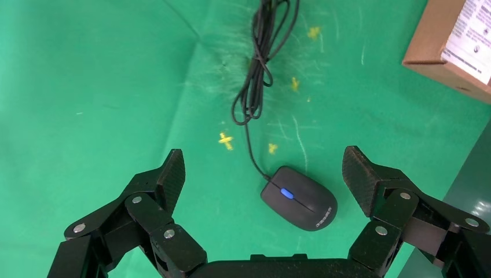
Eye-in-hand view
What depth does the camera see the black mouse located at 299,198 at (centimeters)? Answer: 30.1 centimeters
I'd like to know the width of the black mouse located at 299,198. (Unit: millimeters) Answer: 58 millimeters
